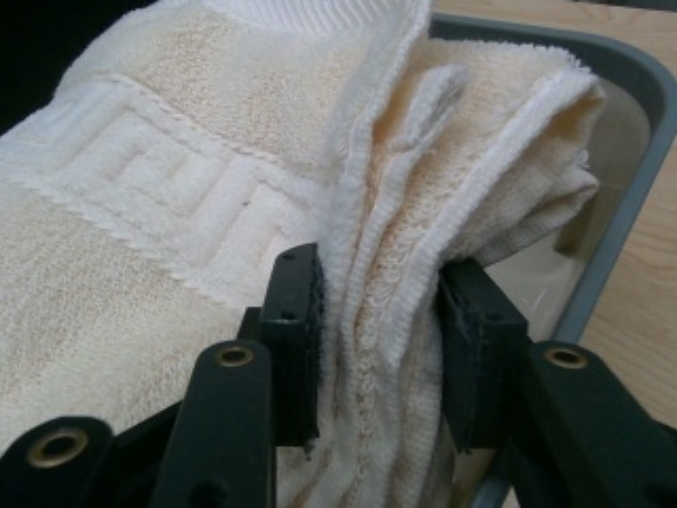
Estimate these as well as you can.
farther target (the spot at pixel (x=555, y=128), the spot at pixel (x=261, y=98)): The spot at pixel (x=261, y=98).
the spot at pixel (x=415, y=369) z distance from camera: 7.9cm.
depth to the spot at pixel (x=381, y=128): 8.5cm.
the spot at pixel (x=248, y=28) distance to camera: 12.0cm.
the spot at pixel (x=525, y=379) distance to camera: 6.7cm.
lens-to-spot at pixel (x=269, y=216) distance: 10.1cm.
